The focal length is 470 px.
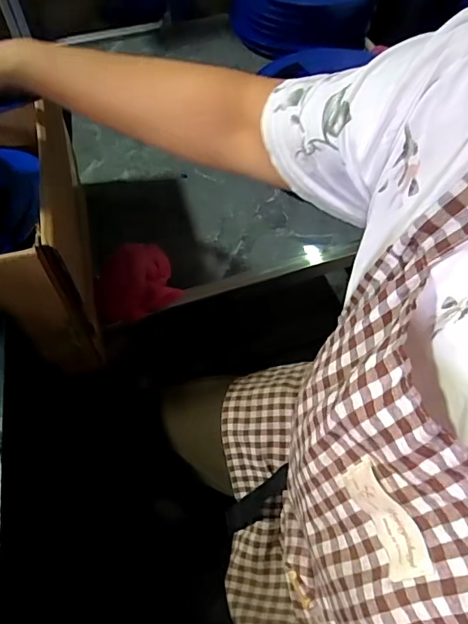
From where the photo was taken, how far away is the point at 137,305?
69.4 centimetres

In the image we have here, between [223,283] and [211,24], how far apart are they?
79.0 cm

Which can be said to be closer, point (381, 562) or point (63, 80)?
point (381, 562)

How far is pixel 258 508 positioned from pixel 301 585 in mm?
146

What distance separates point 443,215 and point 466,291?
1.56 inches

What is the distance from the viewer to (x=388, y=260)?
0.278 metres

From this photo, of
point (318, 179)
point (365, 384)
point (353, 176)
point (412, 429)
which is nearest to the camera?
point (412, 429)

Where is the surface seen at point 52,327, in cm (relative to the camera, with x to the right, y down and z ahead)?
(-20.8, 1.8, 52.0)

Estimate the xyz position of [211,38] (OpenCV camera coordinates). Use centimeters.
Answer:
(-5.6, -66.3, 113.4)

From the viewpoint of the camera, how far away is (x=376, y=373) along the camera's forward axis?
238 mm

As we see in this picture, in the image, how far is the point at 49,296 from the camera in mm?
484

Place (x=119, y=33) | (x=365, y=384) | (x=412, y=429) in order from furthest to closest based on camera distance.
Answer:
(x=119, y=33) > (x=365, y=384) > (x=412, y=429)

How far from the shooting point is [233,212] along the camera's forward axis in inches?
33.25

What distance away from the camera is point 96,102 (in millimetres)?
396

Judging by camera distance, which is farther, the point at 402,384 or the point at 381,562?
the point at 381,562

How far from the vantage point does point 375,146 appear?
0.277 meters

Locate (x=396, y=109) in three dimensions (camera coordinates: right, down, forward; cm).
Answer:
(8.9, -11.2, 26.5)

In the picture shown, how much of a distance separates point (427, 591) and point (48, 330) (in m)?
0.437

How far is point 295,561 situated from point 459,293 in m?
0.298

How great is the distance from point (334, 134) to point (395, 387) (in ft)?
0.553

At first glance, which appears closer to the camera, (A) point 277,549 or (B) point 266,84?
(B) point 266,84

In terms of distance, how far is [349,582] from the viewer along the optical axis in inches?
11.02

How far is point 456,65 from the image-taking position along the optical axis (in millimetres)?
237
